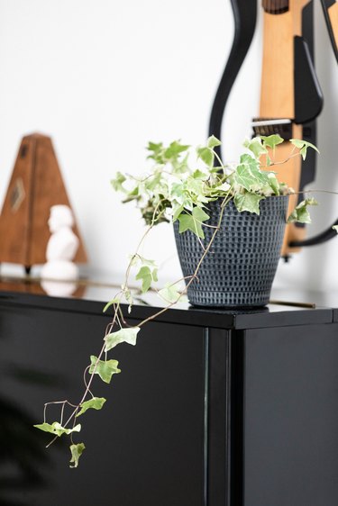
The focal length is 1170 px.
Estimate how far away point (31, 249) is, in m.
2.18
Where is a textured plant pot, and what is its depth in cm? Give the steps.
Location: (235, 255)
Edge pixels: (192, 303), (287, 196)
Size in the image = √((287 - 192)² + (303 - 196)²) = 143 px
Actual size ≈ 18.0 cm
Depth = focal length · actual size / size in the image = 1170 · 18.0 / 143 = 147.3 cm
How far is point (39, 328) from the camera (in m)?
1.69
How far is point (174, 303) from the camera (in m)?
1.43
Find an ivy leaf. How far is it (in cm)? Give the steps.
Location: (58, 429)
Edge pixels: (34, 426), (80, 429)
Size in the image = √((80 - 34)² + (429 - 426)²) = 46 px
Actual size ≈ 5.7 cm
Depth = focal length · actual size / size in the image = 1170 · 5.7 / 46 = 145.0 cm
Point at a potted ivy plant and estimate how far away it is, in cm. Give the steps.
Location: (205, 246)
Edge pixels: (49, 443), (276, 135)
Size in the image = √((276 - 49)² + (443 - 135)²) = 383 px
Actual size ≈ 48.0 cm
Depth = focal length · actual size / size in the image = 1170 · 48.0 / 383 = 146.6 cm
